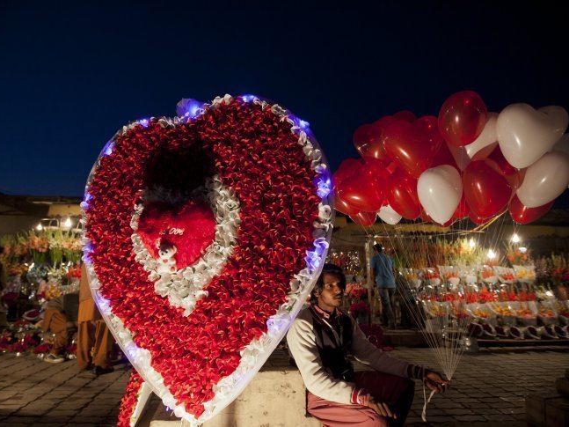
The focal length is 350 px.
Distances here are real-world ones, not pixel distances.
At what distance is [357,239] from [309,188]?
9987mm

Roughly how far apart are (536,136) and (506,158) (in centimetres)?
39

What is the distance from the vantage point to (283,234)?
1.83 metres

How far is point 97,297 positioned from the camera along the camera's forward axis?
2069mm

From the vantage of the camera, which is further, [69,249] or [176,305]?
[69,249]

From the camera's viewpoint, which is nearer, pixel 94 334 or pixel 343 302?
pixel 94 334

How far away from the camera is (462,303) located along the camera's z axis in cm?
720

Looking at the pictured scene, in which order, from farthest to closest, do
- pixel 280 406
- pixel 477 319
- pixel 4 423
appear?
pixel 477 319 → pixel 4 423 → pixel 280 406

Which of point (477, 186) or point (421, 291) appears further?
point (421, 291)

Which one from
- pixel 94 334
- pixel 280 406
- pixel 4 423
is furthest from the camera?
pixel 94 334

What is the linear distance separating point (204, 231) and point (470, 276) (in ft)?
26.4

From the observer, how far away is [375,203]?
12.1 ft

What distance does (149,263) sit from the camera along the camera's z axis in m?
2.01

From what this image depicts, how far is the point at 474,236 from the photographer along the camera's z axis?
34.2 feet

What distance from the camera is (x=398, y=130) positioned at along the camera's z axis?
3.36 metres

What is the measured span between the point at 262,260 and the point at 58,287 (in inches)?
270

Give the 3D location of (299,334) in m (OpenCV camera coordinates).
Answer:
(0.09, 0.70, 2.03)

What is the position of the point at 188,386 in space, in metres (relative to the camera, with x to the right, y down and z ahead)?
(-0.48, 0.87, 1.76)

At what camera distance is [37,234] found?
9011 millimetres

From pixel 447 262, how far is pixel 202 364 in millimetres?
8544

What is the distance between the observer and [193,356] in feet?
5.87

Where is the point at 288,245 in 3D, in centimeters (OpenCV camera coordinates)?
(2, 16, 180)

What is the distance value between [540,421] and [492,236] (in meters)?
9.18
